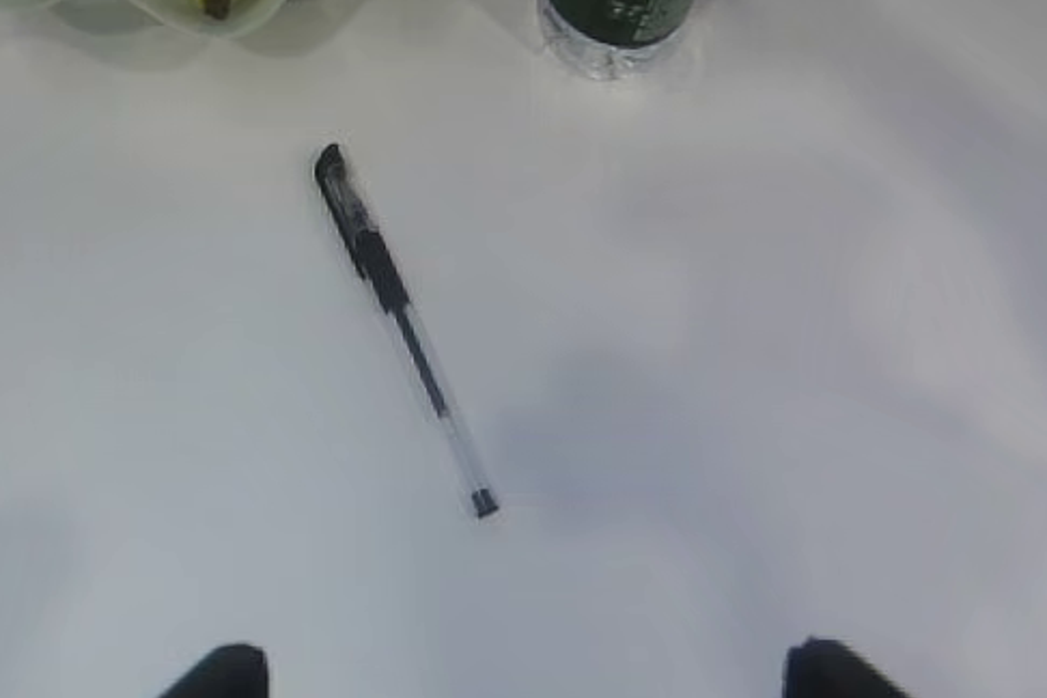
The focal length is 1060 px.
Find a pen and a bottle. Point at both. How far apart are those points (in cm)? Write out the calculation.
Pen: at (352, 220), depth ≈ 39.1 cm
Bottle: at (617, 11), depth ≈ 38.3 cm
Gap in the image plane ≈ 12.1 cm
Depth gap = 39.1 - 38.3 = 0.8 cm
Total distance = √(gap in the image plane² + depth gap²) = √(12.1² + 0.8²) = 12.1 cm
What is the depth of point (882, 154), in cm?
43.8
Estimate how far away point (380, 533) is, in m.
0.369
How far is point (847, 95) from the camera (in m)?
0.443
